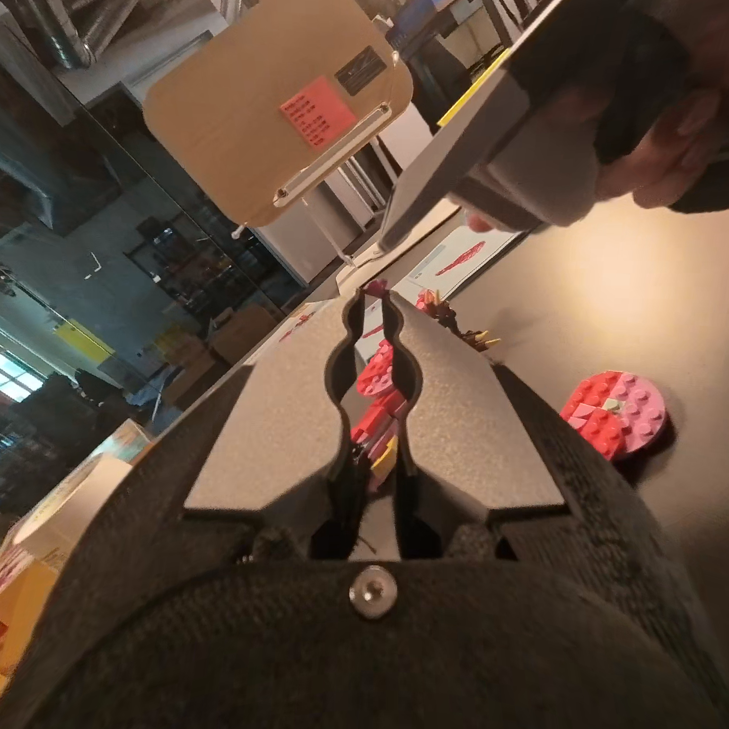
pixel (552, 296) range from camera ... 25.6 centimetres.
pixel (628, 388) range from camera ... 16.7 centimetres.
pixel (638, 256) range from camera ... 22.8 centimetres.
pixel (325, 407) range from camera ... 8.5 centimetres.
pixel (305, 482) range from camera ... 7.0 centimetres.
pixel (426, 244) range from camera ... 50.6 centimetres.
